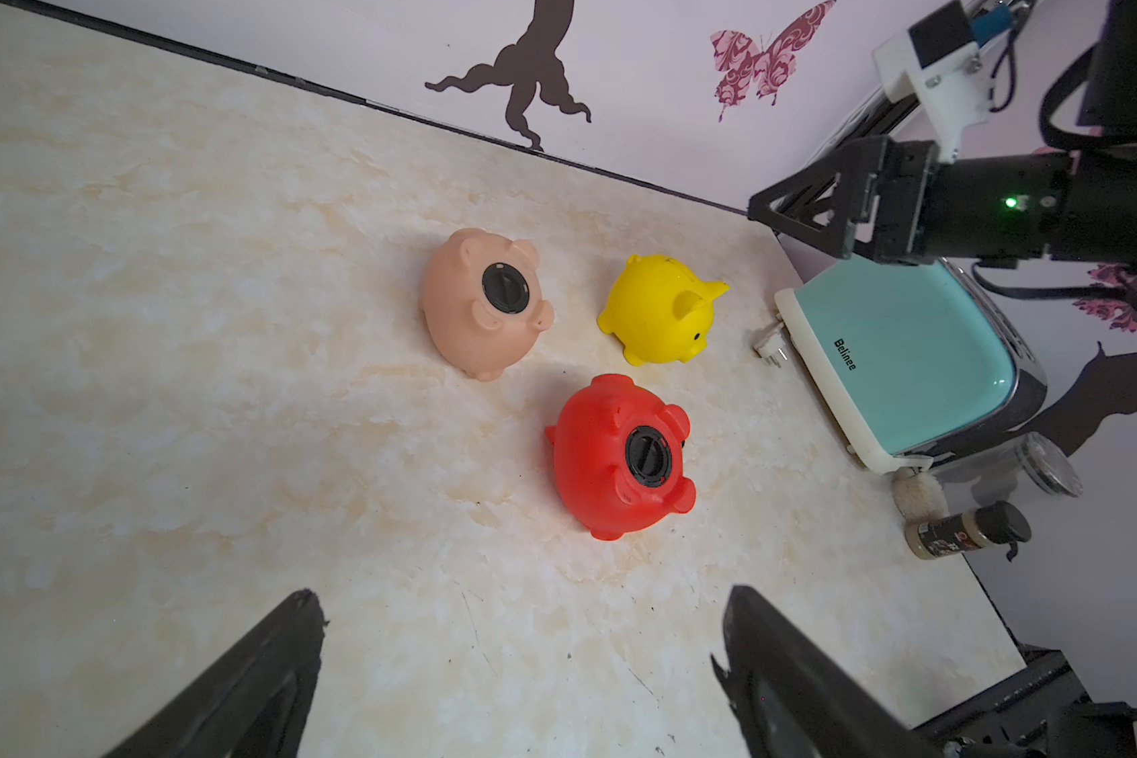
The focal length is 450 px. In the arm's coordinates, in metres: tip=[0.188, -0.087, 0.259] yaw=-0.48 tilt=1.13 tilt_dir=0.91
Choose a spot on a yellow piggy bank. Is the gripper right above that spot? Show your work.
Yellow piggy bank: pixel (658, 314)
Going straight down, the gripper lands at: (371, 677)
Error right in the picture: about 0.225 m
Error up in the picture: about 0.295 m
Picture right, in the arm's axes = (cos(yaw), sin(yaw)) = (cos(-0.48), sin(-0.48)) = (0.887, -0.462)
Picture up, in the arm's axes = (-sin(yaw), cos(yaw)) = (0.462, 0.887)
Move = error right * picture right + error up * picture up = 0.225 * (0.887, -0.462) + 0.295 * (0.462, 0.887) = (0.336, 0.158) m
New position = tip + move = (0.188, -0.087) + (0.336, 0.158) = (0.524, 0.071) m
Distance to move = sqrt(0.336^2 + 0.158^2) = 0.371 m
Lined up (within 0.02 m)? 0.371 >= 0.02, so no
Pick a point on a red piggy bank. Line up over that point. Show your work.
Red piggy bank: pixel (618, 435)
Going straight down, the gripper lands at: (371, 677)
Error right in the picture: about 0.140 m
Error up in the picture: about 0.139 m
Picture right, in the arm's axes = (cos(yaw), sin(yaw)) = (cos(-0.48), sin(-0.48)) = (0.887, -0.462)
Picture up, in the arm's axes = (-sin(yaw), cos(yaw)) = (0.462, 0.887)
Move = error right * picture right + error up * picture up = 0.140 * (0.887, -0.462) + 0.139 * (0.462, 0.887) = (0.188, 0.059) m
New position = tip + move = (0.188, -0.087) + (0.188, 0.059) = (0.376, -0.028) m
Distance to move = sqrt(0.188^2 + 0.059^2) = 0.197 m
Already lined up (within 0.02 m)? 0.197 >= 0.02, so no
